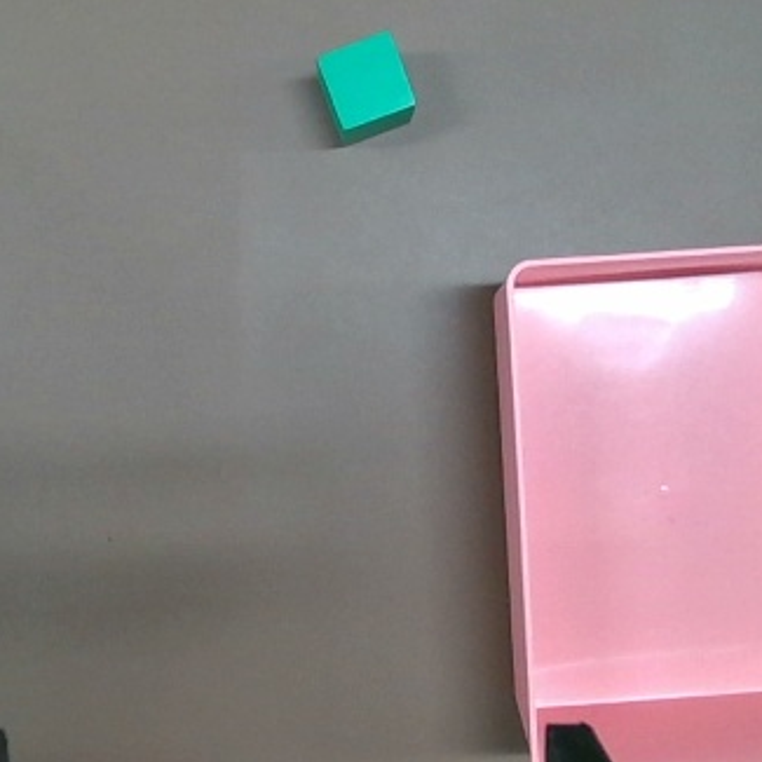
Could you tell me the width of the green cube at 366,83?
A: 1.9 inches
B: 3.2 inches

A: 1.9 inches

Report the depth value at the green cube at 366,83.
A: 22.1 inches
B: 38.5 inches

A: 22.1 inches

